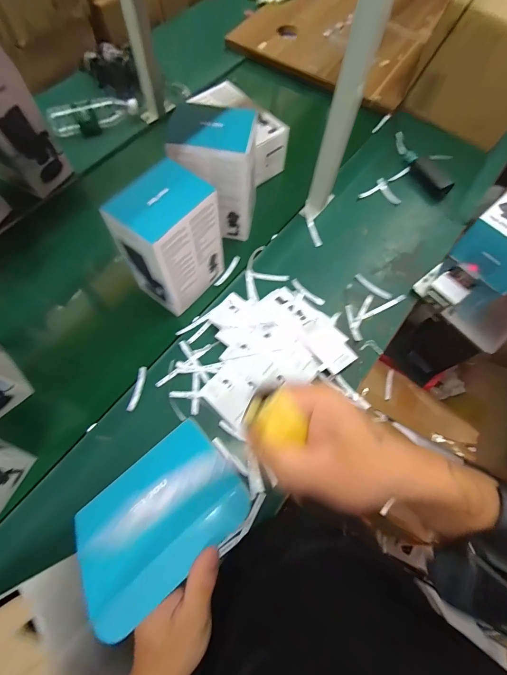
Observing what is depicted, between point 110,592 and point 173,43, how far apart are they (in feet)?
4.246

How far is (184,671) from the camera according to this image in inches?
9.64

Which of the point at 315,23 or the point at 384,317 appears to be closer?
the point at 384,317

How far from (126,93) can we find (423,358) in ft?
3.731

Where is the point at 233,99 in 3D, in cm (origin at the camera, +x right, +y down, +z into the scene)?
(-5.1, -60.6, 80.9)

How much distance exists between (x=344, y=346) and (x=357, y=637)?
1.490 feet

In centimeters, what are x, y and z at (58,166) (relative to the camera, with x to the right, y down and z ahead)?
(-48.4, -42.6, 79.1)

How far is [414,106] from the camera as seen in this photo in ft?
3.059

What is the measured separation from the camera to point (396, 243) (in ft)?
2.552

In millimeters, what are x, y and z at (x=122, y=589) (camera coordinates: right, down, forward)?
(-105, 202, 254)

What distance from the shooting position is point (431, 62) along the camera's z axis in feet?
2.772

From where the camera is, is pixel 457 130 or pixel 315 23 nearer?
pixel 457 130

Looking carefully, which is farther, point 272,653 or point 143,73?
point 143,73

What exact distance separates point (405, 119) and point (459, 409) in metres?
1.159

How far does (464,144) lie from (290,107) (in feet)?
5.341

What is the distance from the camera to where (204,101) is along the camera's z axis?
786 mm

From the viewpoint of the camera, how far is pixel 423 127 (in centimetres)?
93.9

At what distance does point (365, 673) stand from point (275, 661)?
80 millimetres

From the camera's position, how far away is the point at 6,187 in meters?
0.739

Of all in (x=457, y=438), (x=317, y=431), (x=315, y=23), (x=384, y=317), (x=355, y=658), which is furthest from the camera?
(x=315, y=23)

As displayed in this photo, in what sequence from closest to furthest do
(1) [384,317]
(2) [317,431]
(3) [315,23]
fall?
1. (2) [317,431]
2. (1) [384,317]
3. (3) [315,23]

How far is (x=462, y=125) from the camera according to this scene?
35.98 inches

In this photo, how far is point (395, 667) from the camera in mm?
263
